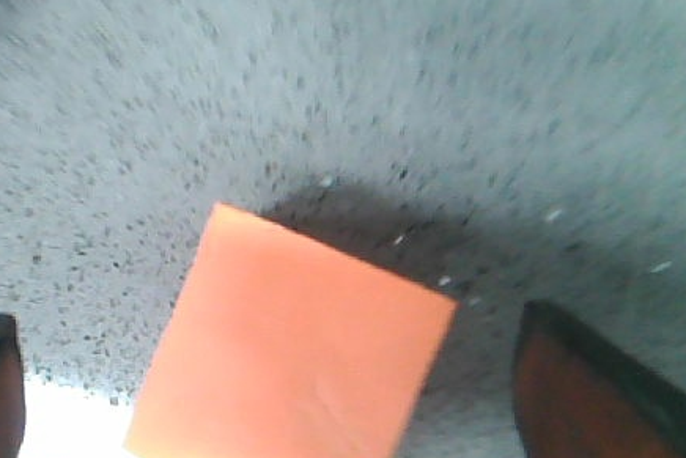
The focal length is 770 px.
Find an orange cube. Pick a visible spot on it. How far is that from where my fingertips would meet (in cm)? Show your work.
Where the fingertips would meet: at (286, 367), depth ≈ 11.7 cm
Orange cube: at (295, 354), depth ≈ 17.3 cm
Ahead = object depth − fingertip depth = 17.3 − 11.7 = 5.6 cm
Right of the fingertips ≈ 0.3 cm
Down from the fingertips ≈ 1.3 cm
Distance = √(ahead² + right² + down²) = √(5.6² + 0.3² + 1.3²) = 5.8 cm
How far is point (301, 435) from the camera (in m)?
0.171
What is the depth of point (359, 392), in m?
0.171
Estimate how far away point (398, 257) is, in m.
0.232
